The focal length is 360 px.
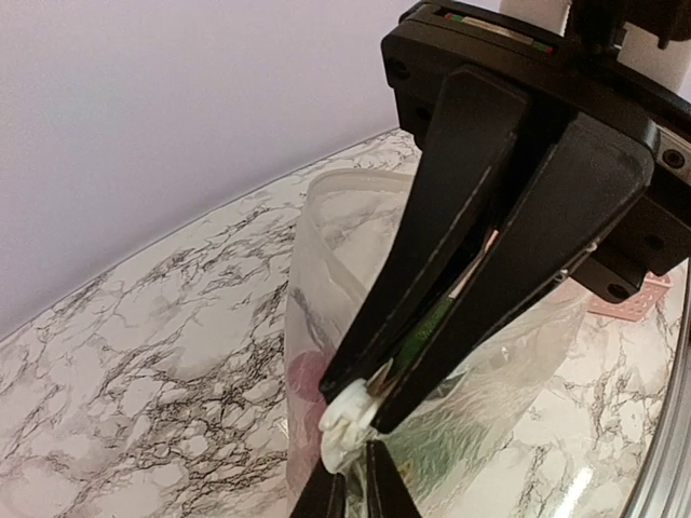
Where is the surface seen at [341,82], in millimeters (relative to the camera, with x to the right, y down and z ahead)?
(-21, -369, 669)

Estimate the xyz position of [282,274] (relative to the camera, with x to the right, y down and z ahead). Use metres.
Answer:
(-0.093, 0.011, 0.480)

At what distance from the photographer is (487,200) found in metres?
0.073

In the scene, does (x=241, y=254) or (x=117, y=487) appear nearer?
(x=117, y=487)

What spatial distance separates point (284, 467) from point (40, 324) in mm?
435

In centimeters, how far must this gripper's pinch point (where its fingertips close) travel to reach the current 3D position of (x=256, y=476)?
25.9

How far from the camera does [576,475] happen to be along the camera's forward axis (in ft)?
0.896

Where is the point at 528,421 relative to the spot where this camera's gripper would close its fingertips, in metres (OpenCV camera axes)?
(0.180, 0.106, 0.229)

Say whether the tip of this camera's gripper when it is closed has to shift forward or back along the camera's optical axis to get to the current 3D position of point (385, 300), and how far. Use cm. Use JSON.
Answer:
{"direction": "back", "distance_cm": 1.7}

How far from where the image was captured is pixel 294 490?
0.277 metres

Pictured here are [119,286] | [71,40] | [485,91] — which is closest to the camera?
[485,91]

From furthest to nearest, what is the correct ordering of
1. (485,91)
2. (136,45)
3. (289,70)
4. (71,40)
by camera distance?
(289,70)
(136,45)
(71,40)
(485,91)

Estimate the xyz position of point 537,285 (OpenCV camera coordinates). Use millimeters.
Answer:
(35, 4, 63)

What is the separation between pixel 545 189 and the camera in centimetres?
6.2

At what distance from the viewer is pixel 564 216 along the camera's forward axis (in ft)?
0.198

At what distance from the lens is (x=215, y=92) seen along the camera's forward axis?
1.655ft

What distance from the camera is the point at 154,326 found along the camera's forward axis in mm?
415

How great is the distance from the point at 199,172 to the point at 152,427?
0.406 metres

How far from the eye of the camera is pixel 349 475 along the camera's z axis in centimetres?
7.7

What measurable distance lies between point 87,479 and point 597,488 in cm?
51.9

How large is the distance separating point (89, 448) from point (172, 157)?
1.408ft

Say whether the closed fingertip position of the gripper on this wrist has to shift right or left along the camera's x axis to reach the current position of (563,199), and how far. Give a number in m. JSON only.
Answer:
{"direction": "right", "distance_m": 0.039}

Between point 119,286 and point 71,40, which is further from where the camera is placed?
point 119,286

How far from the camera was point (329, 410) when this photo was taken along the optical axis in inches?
3.01

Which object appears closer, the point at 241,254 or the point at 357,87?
the point at 241,254

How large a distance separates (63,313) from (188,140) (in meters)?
0.333

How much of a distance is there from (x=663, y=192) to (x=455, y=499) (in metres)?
0.307
